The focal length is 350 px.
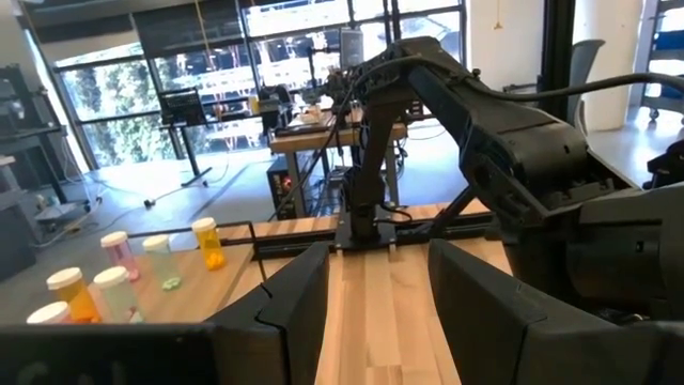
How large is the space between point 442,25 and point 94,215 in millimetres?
4605

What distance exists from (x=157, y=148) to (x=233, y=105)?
48.61 inches

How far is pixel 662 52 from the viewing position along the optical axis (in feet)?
11.908

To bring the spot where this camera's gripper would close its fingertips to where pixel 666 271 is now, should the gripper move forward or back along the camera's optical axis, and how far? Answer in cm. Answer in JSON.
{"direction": "forward", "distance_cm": 5.0}

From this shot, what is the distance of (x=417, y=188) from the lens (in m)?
2.993

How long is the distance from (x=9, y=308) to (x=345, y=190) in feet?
8.599

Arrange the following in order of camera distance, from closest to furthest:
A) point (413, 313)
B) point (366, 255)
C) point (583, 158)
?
point (583, 158), point (413, 313), point (366, 255)

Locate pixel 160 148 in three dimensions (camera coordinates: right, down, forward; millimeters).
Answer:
(-2452, -632, 4568)

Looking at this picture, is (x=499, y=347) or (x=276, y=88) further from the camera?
(x=276, y=88)

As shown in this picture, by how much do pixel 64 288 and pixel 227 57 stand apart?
4443 mm

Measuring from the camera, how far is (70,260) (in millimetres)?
2636

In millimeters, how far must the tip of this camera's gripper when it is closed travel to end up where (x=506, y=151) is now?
169

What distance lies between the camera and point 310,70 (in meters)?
4.133

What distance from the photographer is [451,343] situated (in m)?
0.088

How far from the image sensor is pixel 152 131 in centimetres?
449.1

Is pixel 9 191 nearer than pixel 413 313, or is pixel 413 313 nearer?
pixel 413 313

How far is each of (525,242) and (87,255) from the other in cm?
328.2

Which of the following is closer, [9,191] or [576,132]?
[576,132]

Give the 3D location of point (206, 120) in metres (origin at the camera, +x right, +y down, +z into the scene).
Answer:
(-1.673, -0.909, 4.159)

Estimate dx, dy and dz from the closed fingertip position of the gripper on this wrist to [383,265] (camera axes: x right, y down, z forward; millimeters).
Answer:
(60, 112, 542)

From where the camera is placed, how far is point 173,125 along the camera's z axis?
4196 millimetres

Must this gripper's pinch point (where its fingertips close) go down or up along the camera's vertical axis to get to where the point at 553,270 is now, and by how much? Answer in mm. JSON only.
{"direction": "down", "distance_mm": 29}

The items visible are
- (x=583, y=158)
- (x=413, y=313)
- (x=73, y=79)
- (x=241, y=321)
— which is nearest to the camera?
(x=241, y=321)

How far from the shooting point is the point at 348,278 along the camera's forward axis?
62.9cm

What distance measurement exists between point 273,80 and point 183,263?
4.192 meters

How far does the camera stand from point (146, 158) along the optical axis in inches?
181.77

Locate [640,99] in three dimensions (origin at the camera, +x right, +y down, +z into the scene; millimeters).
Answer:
(3507, -1138, 4070)
